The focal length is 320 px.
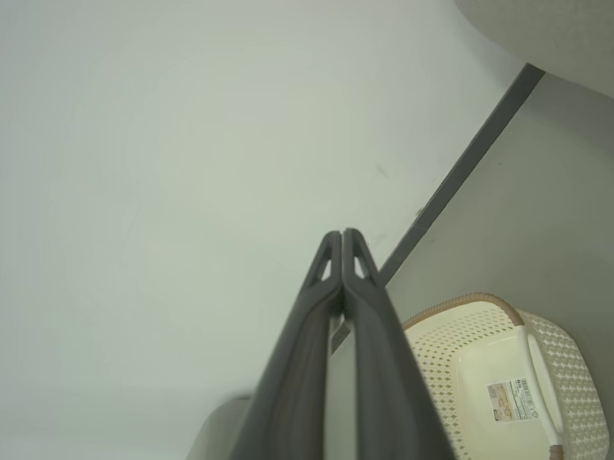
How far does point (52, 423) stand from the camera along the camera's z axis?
1120mm

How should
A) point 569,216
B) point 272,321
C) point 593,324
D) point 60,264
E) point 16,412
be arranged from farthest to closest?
point 16,412, point 272,321, point 60,264, point 569,216, point 593,324

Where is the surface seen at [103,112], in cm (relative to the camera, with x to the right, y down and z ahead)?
(-29.6, -17.2, 46.9)

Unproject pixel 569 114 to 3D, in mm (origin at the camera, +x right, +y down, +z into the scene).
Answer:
(403, -178, 449)

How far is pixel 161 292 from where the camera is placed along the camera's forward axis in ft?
2.527

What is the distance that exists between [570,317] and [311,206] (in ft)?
1.492

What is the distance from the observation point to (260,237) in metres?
0.688

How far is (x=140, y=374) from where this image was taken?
100.2 centimetres

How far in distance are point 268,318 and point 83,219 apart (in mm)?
504

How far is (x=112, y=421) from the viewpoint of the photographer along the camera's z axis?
45.01 inches

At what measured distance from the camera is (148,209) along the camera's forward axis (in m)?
0.600

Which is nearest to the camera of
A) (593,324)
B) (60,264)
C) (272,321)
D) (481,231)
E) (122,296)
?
(593,324)

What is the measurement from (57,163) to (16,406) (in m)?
1.012

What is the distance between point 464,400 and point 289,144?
53.1cm

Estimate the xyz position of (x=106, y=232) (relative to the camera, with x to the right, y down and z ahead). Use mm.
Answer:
(-379, 5, 615)

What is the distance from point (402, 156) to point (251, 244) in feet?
1.191

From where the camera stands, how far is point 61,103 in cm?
45.1

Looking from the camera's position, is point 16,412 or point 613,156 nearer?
point 613,156

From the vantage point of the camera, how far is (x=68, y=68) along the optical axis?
42.4 centimetres

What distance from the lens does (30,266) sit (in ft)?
2.106

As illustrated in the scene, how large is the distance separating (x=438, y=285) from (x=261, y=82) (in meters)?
0.511

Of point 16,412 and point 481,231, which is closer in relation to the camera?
point 481,231

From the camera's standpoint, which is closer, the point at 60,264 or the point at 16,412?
the point at 60,264
